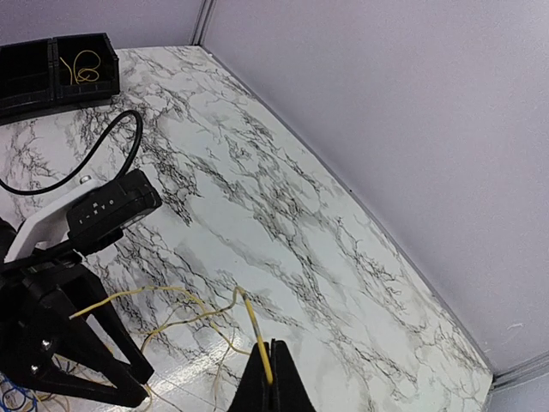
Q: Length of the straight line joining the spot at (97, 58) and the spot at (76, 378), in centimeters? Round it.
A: 63 centimeters
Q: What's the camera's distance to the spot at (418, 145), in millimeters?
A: 467 millimeters
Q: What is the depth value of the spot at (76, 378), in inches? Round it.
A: 5 inches
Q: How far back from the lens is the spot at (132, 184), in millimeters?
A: 136 millimeters
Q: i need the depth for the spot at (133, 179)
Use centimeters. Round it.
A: 14 centimeters
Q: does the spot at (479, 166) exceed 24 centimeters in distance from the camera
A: yes
